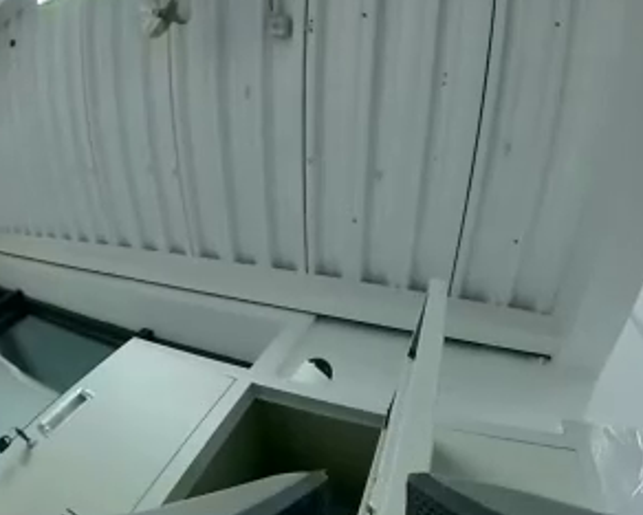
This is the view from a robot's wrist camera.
- farthest of the spot at pixel [291, 313] and the spot at pixel [82, 436]: The spot at pixel [291, 313].
- the spot at pixel [533, 190] distance to camera: 1.2m.
- the spot at pixel [142, 102] depth estimate: 1.7m.
- sensor-to-spot at pixel [408, 42] distance: 1.2m.
- the spot at pixel [622, 362] depth estimate: 1.2m.
